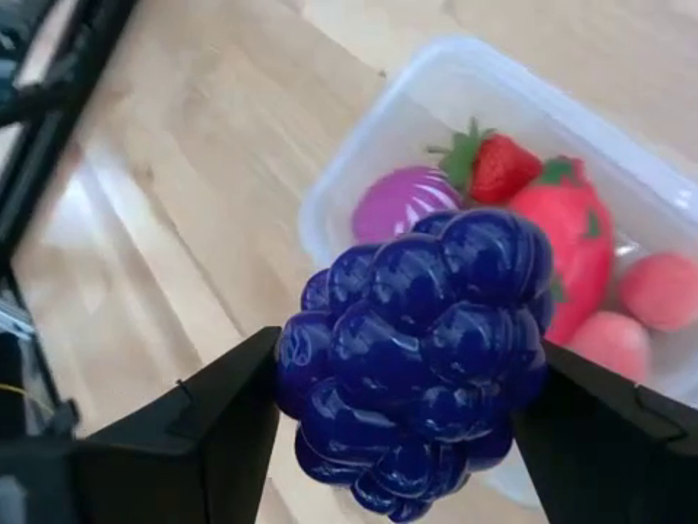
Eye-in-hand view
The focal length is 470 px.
The distance from the camera to the small strawberry seen at (495, 163) is 20.4 centimetres.
The distance separating the magenta ball seen at (403, 201) and the bigger red fruit seen at (575, 248) is roughly 7.4 centimetres.
When point (252, 134) and point (386, 139) are compared by camera distance, the farther is point (252, 134).
A straight line from the small strawberry seen at (495, 163) to point (252, 134) would be 20.1 centimetres long.
Comparing how far the magenta ball seen at (403, 201) and the bigger red fruit seen at (575, 248) are from the camera, the nearer is the bigger red fruit.
